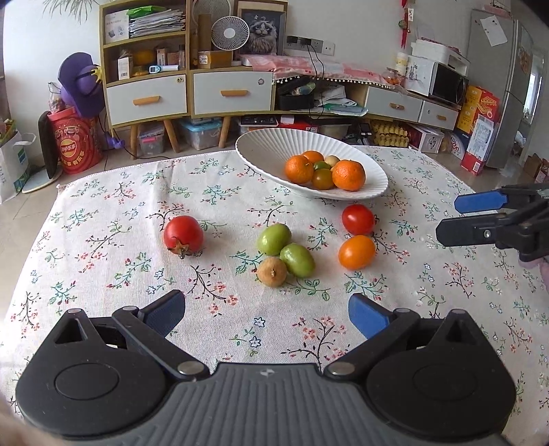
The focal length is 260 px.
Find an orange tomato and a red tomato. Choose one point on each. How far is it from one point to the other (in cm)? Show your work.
Orange tomato: pixel (356, 251), depth ≈ 22.2 cm
Red tomato: pixel (183, 234), depth ≈ 22.2 cm
Difference across the image ≈ 15.8 cm
Depth difference = 22.2 − 22.2 = 0.0 cm
Straight-line distance = √(difference across the image² + depth difference²) = √(15.8² + 0.0²) = 15.8 cm
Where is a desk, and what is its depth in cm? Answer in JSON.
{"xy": [103, 274], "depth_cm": 21.1}
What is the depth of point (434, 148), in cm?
147.9
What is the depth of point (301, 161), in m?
0.299
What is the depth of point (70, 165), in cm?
95.5
